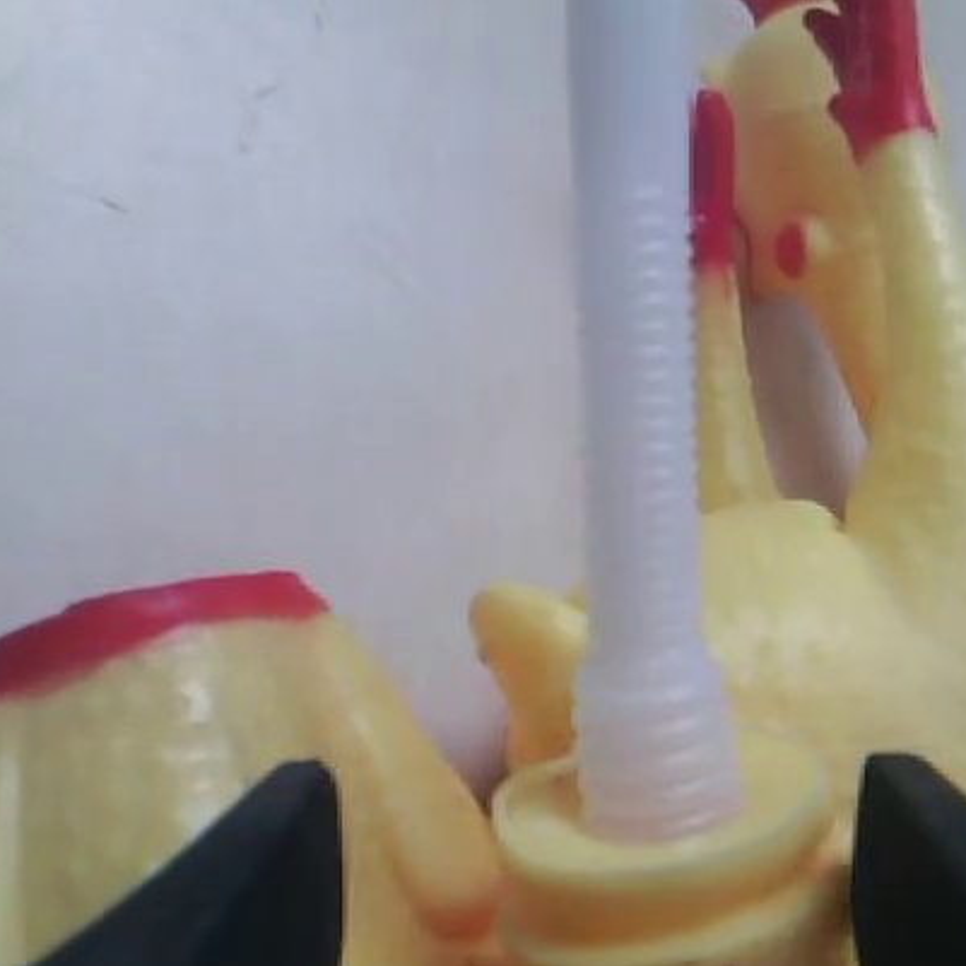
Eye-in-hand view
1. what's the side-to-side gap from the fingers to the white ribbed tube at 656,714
Something like 0.006 meters to the right.
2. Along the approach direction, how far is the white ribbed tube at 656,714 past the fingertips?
That'd be 0.006 meters.
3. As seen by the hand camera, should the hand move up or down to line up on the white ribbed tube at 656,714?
Up, as the camera sees it.
